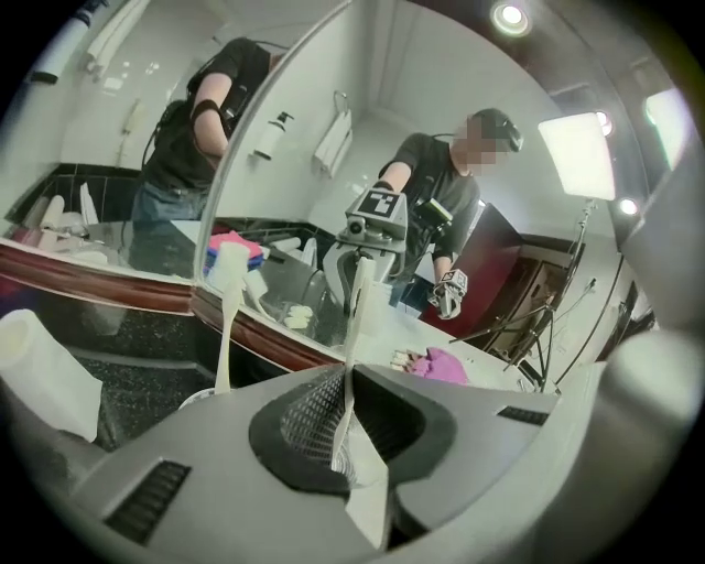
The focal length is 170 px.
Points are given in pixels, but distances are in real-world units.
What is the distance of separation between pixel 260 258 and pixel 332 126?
0.858 meters

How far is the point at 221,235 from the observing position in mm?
479

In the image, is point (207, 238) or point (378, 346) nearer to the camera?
point (207, 238)

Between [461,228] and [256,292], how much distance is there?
0.823m

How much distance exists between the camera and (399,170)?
499mm

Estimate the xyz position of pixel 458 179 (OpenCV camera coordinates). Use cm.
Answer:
(46.5, -42.4, 56.8)

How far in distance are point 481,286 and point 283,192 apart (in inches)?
76.51

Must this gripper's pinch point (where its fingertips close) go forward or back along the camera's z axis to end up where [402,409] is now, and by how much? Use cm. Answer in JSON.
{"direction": "back", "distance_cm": 5.3}

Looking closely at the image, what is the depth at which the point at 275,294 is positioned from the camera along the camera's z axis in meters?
0.432

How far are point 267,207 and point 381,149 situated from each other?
1234 millimetres

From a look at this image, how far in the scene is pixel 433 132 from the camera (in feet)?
3.766

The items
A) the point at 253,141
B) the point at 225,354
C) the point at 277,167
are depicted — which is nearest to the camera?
the point at 225,354

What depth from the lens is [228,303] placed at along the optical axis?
0.377 ft

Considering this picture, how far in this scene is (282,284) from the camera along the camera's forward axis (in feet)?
1.627

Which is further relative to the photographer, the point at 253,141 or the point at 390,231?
the point at 253,141

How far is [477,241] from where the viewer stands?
4.409ft

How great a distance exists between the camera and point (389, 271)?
225mm

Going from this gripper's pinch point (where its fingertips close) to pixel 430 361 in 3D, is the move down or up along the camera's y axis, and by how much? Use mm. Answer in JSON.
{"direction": "down", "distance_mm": 118}

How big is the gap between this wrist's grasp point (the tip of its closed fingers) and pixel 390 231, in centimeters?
18.4

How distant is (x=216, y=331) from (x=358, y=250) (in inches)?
8.23

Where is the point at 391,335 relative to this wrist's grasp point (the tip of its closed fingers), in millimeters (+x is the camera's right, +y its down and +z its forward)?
(140, 147, 444)

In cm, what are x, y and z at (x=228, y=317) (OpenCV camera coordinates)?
(-9.7, 3.2, 11.5)

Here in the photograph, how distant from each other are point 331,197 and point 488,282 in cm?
182.0

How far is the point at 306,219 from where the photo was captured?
1.429 m

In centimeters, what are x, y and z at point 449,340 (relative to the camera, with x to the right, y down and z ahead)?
(50.3, 31.4, 72.7)

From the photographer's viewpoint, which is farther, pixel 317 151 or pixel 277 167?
pixel 317 151

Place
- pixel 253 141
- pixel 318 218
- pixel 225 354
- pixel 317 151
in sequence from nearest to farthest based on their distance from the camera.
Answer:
pixel 225 354
pixel 253 141
pixel 317 151
pixel 318 218
